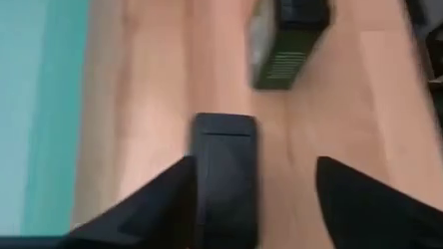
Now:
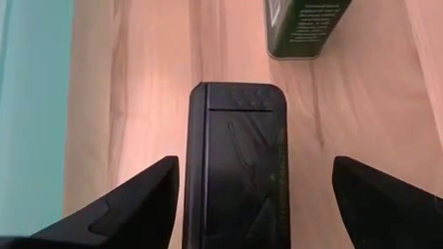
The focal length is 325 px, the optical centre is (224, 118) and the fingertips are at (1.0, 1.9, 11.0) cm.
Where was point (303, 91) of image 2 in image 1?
[277, 117]
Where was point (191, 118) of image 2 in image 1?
[188, 138]
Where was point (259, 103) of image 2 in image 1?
[241, 129]
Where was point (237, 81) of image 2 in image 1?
[225, 111]
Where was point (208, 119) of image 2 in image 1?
[202, 140]
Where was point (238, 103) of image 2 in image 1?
[225, 129]
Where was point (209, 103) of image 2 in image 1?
[203, 128]
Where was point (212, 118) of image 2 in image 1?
[205, 140]
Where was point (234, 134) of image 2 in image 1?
[222, 153]
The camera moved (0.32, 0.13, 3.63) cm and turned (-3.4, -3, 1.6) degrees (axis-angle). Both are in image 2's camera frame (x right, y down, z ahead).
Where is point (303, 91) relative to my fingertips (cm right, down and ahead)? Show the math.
In image 1: (277, 117)
Lens distortion: small
With the camera's turn undone = (277, 117) rotated by (3.4, 3, -1.6) degrees = (294, 96)
Shift in x = 294 − 303 = -9 px, too small to triangulate
Estimated depth ≈ 19.0 cm
Right of the camera = (x − centre x) × depth ÷ focal length = (303 − 224) × 19.0 ÷ 325 = 4.6 cm
Down from the camera = (y − centre y) × depth ÷ focal length = (91 − 118) × 19.0 ÷ 325 = -1.6 cm
From the fingertips = (right, down, depth) − fingertips = (4.6, -1.6, 19.0) − (1.0, 1.9, 11.0) = (3.6, -3.5, 8.0) cm
Between the fingers? no
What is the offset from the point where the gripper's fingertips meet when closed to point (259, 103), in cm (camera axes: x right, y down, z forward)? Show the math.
In image 1: (241, 129)
Lens distortion: small
With the camera's turn undone = (241, 129) rotated by (3.4, 3, -1.6) degrees = (258, 109)
Shift in y = 109 − 103 = 6 px, too small to triangulate
Estimated depth ≈ 10.1 cm
Right of the camera = (x − centre x) × depth ÷ focal length = (259 − 224) × 10.1 ÷ 325 = 1.1 cm
Down from the camera = (y − centre y) × depth ÷ focal length = (103 − 118) × 10.1 ÷ 325 = -0.5 cm
From the fingertips = (right, down, depth) − fingertips = (1.1, -0.5, 10.1) − (1.0, 1.9, 11.0) = (0.1, -2.4, -0.9) cm
Between the fingers? no
